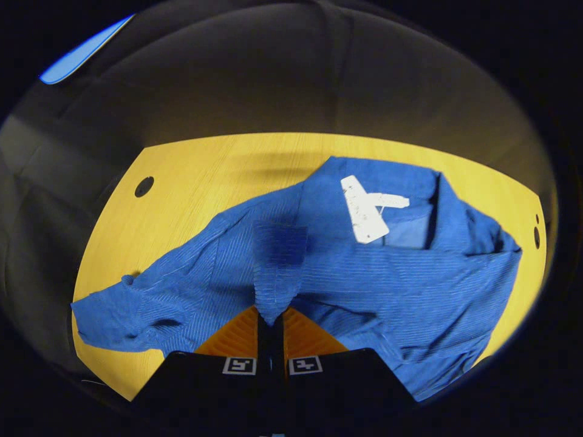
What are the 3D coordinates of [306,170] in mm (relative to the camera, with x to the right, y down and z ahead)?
(23, -76, 266)

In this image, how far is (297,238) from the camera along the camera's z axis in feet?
0.602

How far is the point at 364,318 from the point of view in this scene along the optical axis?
0.517ft

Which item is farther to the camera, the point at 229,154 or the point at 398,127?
the point at 229,154

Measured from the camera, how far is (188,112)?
0.837 feet

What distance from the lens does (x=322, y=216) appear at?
0.721ft

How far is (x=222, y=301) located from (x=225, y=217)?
11.1 cm

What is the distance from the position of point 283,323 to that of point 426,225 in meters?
0.201

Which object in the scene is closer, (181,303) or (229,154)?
(181,303)

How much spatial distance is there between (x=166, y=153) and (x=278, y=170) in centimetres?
28.7

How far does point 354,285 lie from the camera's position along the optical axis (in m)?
0.179

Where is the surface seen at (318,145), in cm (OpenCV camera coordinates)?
(4.6, -12.9, 28.3)

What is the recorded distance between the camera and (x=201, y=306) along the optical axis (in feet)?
0.575

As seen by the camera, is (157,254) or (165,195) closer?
(157,254)

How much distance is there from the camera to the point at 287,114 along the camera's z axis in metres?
0.257

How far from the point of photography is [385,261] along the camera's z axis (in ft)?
0.619

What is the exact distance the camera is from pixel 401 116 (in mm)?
208

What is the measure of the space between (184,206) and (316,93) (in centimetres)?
27.2

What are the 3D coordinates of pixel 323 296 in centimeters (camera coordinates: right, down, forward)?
(3.4, 8.6, 17.5)

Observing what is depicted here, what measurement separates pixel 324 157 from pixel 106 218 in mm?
506

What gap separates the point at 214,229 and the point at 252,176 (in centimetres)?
11.1

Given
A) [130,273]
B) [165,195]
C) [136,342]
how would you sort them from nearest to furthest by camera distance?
1. [136,342]
2. [130,273]
3. [165,195]

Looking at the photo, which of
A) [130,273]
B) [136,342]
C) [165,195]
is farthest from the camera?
[165,195]
